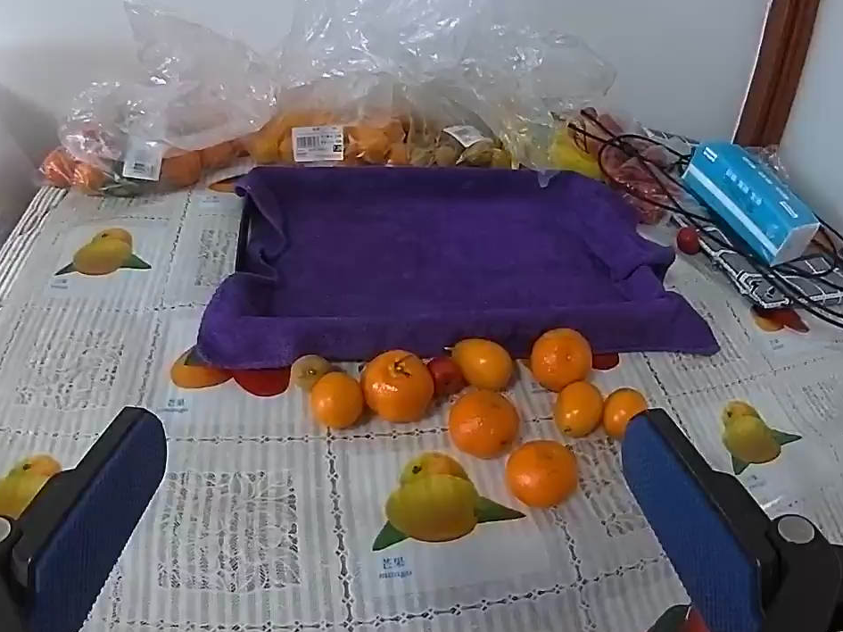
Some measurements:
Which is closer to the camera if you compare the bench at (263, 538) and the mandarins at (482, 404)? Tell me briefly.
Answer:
Should be the bench.
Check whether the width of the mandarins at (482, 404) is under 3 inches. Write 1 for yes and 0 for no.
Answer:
1
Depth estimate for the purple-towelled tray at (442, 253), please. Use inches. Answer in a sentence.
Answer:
The camera is 18.5 inches from the purple-towelled tray at (442, 253).
